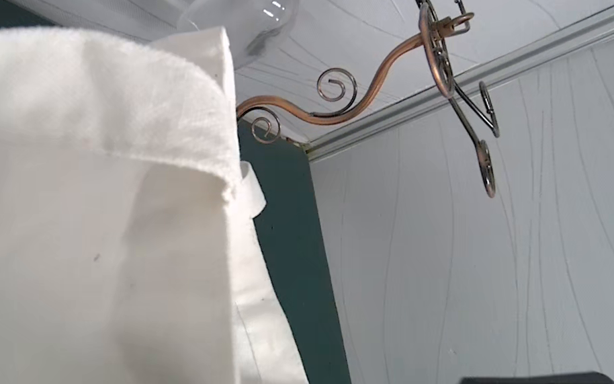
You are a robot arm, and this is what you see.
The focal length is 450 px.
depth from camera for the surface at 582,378 27.7 cm
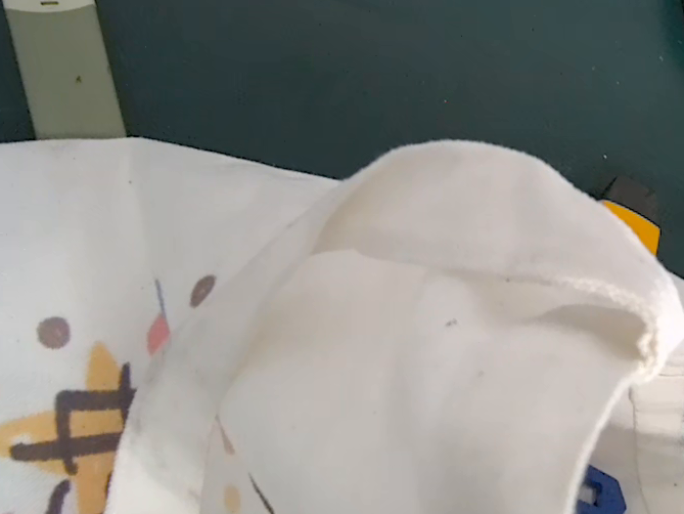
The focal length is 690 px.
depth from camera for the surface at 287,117 30.5 cm
